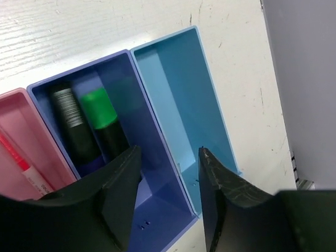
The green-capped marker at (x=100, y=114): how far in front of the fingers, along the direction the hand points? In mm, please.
66 millimetres ahead.

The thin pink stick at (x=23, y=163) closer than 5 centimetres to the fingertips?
Nope.

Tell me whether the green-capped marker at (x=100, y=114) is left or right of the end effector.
left

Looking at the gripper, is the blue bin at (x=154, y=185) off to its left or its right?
left

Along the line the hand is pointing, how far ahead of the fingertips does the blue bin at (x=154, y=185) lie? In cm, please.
Roughly 3.7 centimetres ahead of the tips.

